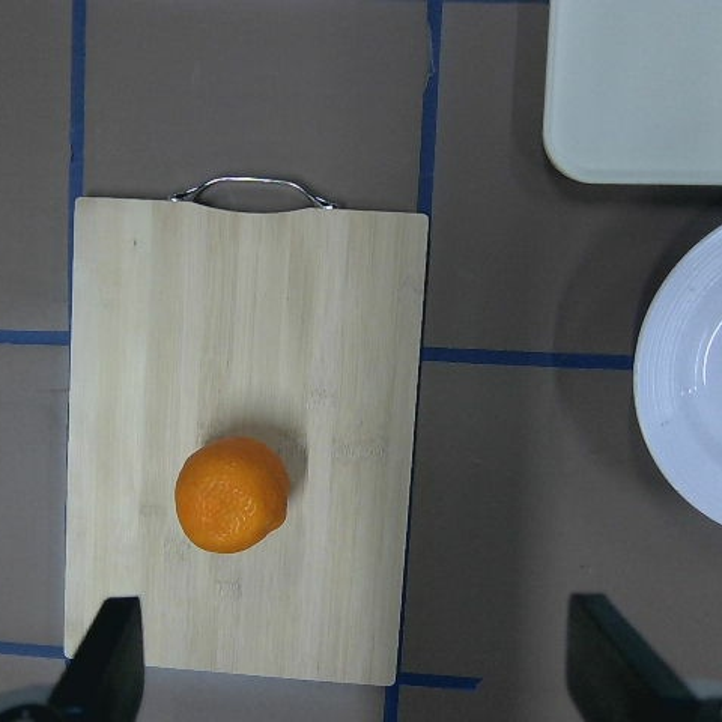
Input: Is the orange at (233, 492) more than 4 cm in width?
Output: Yes
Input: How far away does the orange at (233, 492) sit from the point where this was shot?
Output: 42.0 cm or so.
